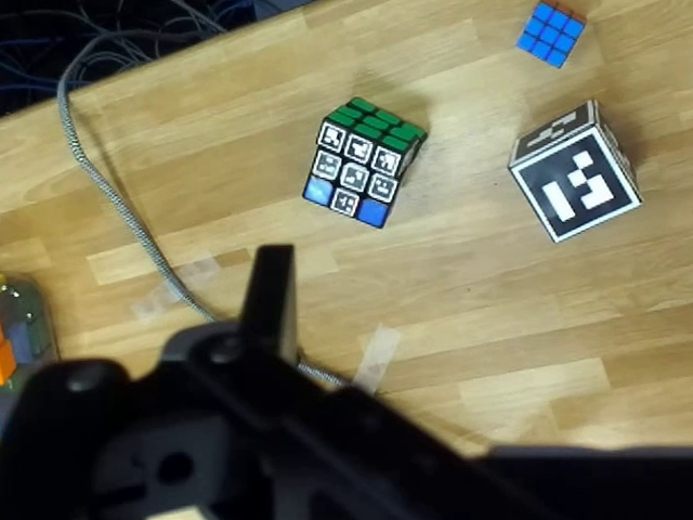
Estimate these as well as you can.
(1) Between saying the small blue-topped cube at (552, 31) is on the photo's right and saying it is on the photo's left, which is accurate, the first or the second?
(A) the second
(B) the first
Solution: B
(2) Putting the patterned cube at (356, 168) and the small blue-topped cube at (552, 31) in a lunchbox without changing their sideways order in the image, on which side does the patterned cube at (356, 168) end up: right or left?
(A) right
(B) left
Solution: B
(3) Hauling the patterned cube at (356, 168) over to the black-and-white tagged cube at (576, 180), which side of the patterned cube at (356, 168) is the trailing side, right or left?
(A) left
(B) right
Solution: A
